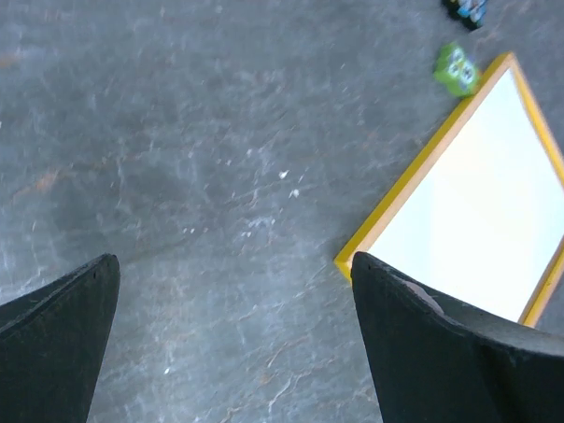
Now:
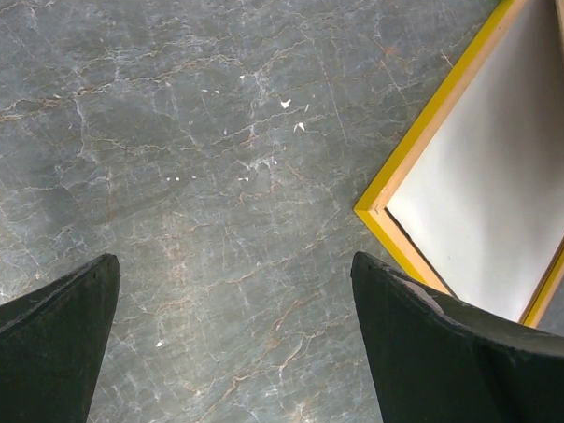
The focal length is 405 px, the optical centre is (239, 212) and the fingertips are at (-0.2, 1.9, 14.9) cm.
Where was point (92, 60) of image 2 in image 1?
[134, 134]
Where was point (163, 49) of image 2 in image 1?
[189, 128]
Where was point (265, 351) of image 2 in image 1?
[257, 386]
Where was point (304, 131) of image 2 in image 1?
[298, 197]
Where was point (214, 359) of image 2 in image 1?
[212, 389]
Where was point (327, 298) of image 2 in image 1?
[313, 342]
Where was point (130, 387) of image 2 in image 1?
[138, 409]
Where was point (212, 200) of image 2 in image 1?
[219, 249]
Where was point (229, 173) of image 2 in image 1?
[234, 228]
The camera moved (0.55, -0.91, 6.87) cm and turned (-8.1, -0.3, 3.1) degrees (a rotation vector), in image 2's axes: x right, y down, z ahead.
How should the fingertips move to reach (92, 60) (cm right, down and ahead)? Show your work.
Same point in image 1: (134, 134)
Lens distortion: small
Without the rotation = (134, 134) rotated by (8.1, 0.3, -3.1) degrees = (127, 79)
Shift in x = 127 - 92 = 35 px
Pixels from centre = 127 - 239 = -112 px
Depth = (focal length * move right - pixels from centre * move ahead) / shift = (405 * 0.55 - (-112) * 6.87) / 35 = (222.75 - (-769.44)) / 35 = 992.19 / 35 = 28.3 cm
Right of the camera = (x - centre x) * depth / focal length = (92 - 239) * 28.3 / 405 = -10.3 cm
Down from the camera = (y - centre y) * depth / focal length = (60 - 212) * 28.3 / 405 = -10.6 cm
Offset = (right, down, depth) - fingertips = (-10.3, -10.6, 28.3) - (-0.2, 1.9, 14.9) = (-10.1, -12.5, 13.4) cm
Between the fingers? no
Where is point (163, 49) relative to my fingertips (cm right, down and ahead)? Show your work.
Same point in image 1: (189, 128)
Lens distortion: small
Without the rotation = (189, 128) rotated by (8.1, 0.3, -3.1) degrees = (183, 69)
Shift in x = 183 - 163 = 20 px
Pixels from centre = 183 - 239 = -56 px
Depth = (focal length * move right - pixels from centre * move ahead) / shift = (405 * 0.55 - (-56) * 6.87) / 20 = (222.75 - (-384.72)) / 20 = 607.47 / 20 = 30.4 cm
Right of the camera = (x - centre x) * depth / focal length = (163 - 239) * 30.4 / 405 = -5.7 cm
Down from the camera = (y - centre y) * depth / focal length = (49 - 212) * 30.4 / 405 = -12.2 cm
Offset = (right, down, depth) - fingertips = (-5.7, -12.2, 30.4) - (-0.2, 1.9, 14.9) = (-5.5, -14.1, 15.5) cm
Between the fingers? no
